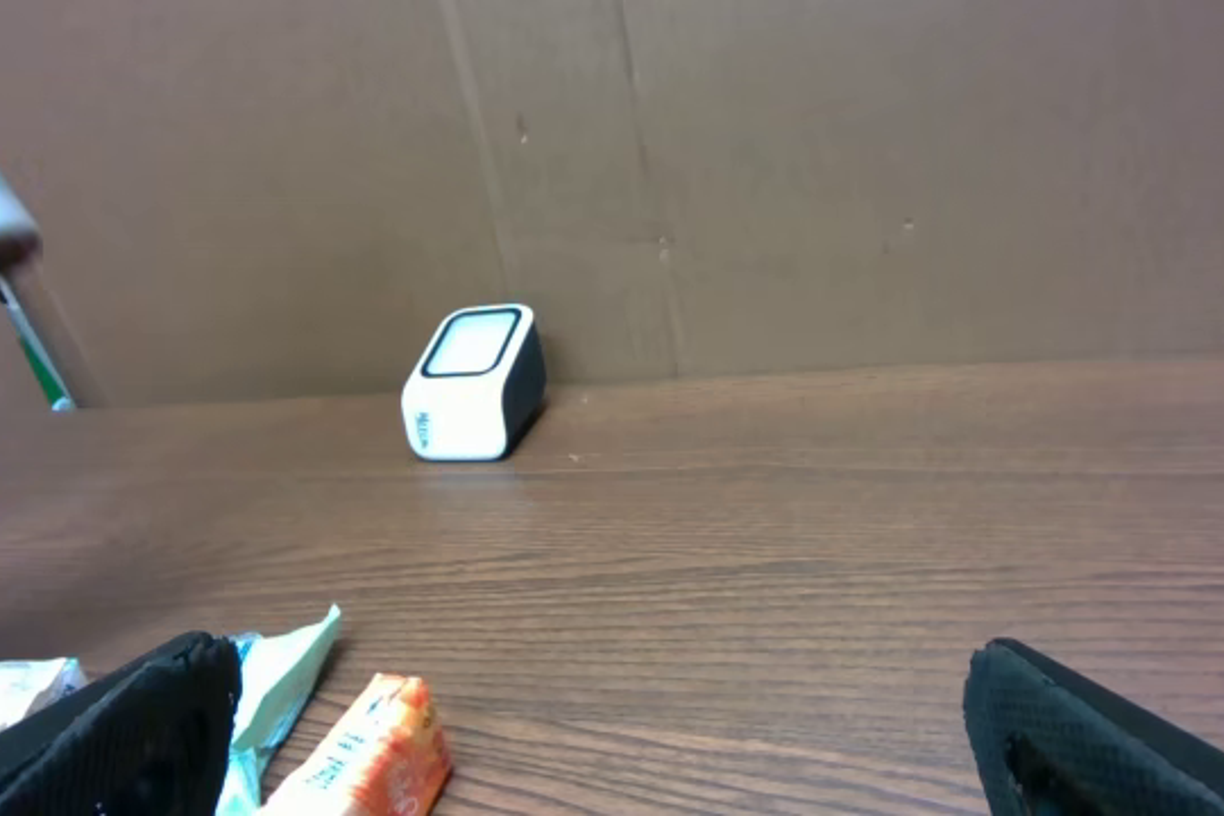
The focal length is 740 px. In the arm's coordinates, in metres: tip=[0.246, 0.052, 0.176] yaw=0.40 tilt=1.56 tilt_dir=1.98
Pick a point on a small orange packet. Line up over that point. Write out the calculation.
Small orange packet: pixel (375, 771)
Spot straight below the gripper: below the picture
Gap right in the picture ≈ -0.115 m
Gap up in the picture ≈ 0.111 m
Picture right, in the arm's axes = (cos(yaw), sin(yaw)) = (cos(0.40), sin(0.40)) = (0.921, 0.389)
Picture up, in the arm's axes = (-sin(yaw), cos(yaw)) = (-0.389, 0.921)
Move = gap right × picture right + gap up × picture up = -0.115 × (0.921, 0.389) + 0.111 × (-0.389, 0.921) = (-0.149, 0.057) m
New position = tip + move = (0.246, 0.052) + (-0.149, 0.057) = (0.097, 0.109) m
Distance to move = √((-0.149)² + 0.057²) = 0.160 m
Already lined up (within 0.02 m)? 0.160 ≥ 0.02, so no
